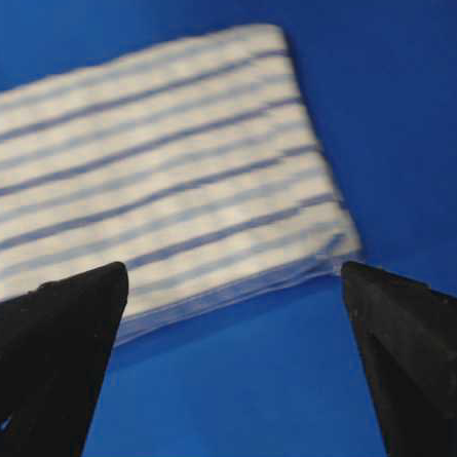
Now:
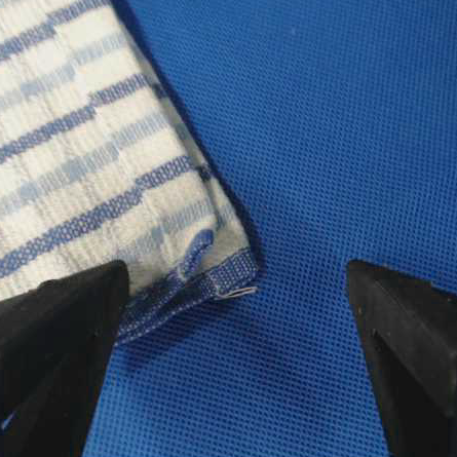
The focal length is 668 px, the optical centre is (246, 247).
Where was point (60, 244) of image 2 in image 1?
[250, 228]
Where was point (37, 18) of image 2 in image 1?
[257, 104]
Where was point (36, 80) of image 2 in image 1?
[251, 137]
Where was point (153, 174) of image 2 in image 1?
[308, 199]
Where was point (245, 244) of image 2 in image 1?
[356, 248]
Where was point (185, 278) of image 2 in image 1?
[319, 258]
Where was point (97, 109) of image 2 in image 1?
[283, 159]
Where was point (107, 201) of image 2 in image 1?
[280, 210]
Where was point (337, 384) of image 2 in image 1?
hidden
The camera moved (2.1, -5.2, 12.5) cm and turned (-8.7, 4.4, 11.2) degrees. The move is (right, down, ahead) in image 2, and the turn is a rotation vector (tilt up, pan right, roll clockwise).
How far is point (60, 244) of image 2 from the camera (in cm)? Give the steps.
In image 1: (250, 228)
Lens distortion: small
With the camera's turn undone = (250, 228) rotated by (8.7, -4.4, -11.2) degrees = (185, 130)
Parallax in x = 185 − 60 = 125 px
Pixels from centre = 185 − 246 = -61 px
Depth = (focal length × move right − pixels from centre × move ahead) ÷ parallax = (668 × 2.1 − (-61) × 12.5) ÷ 125 = (1402.8 − (-762.5)) ÷ 125 = 2165.3 ÷ 125 = 17.3 cm
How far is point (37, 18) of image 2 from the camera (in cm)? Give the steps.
In image 1: (257, 104)
Lens distortion: small
With the camera's turn undone = (257, 104) rotated by (8.7, -4.4, -11.2) degrees = (166, -1)
Parallax in x = 166 − 37 = 129 px
Pixels from centre = 166 − 246 = -80 px
Depth = (focal length × move right − pixels from centre × move ahead) ÷ parallax = (668 × 2.1 − (-80) × 12.5) ÷ 129 = (1402.8 − (-1000)) ÷ 129 = 2402.8 ÷ 129 = 18.6 cm
